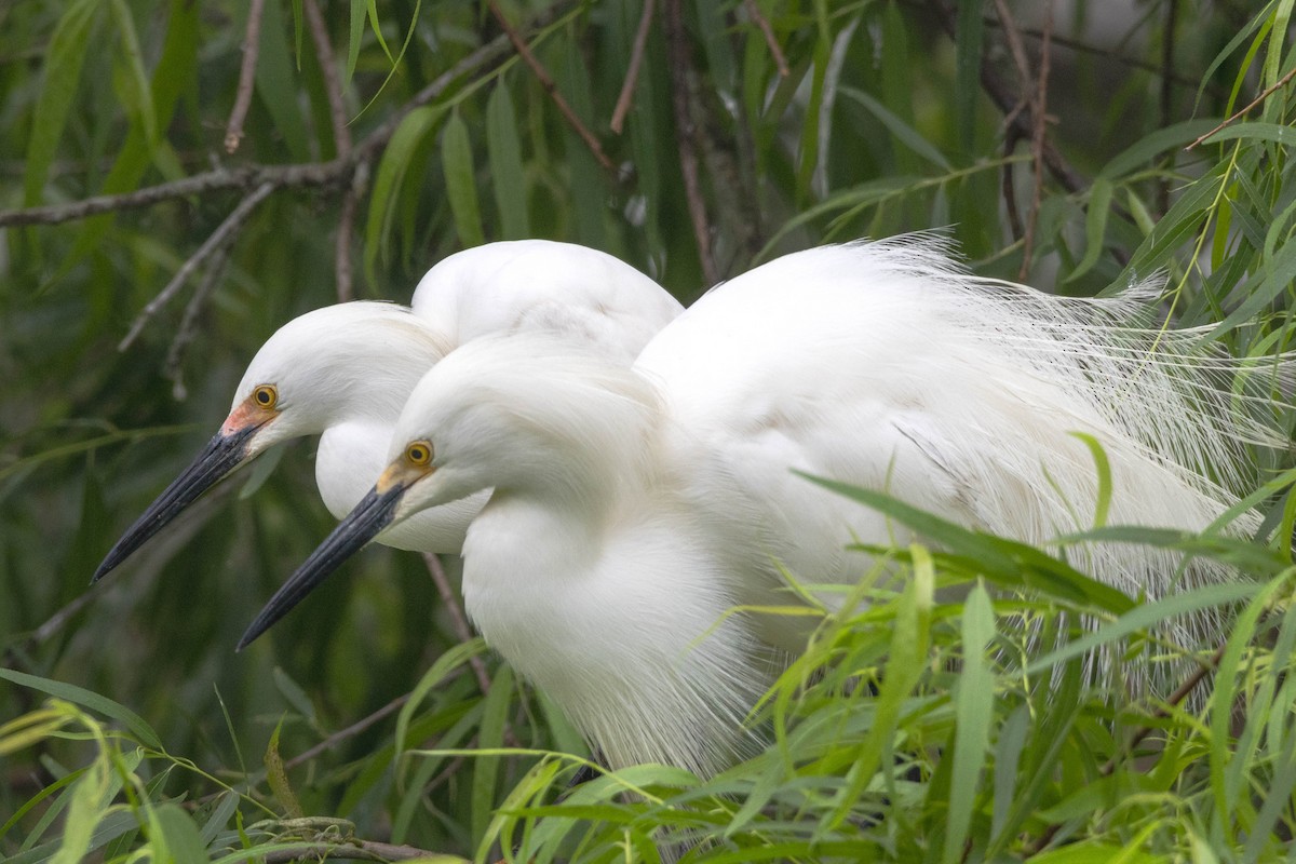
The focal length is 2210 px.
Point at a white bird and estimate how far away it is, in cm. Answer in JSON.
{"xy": [725, 485], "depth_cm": 84.7}
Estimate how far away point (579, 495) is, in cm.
82.6
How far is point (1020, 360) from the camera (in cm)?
87.2
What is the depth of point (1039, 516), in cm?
85.6
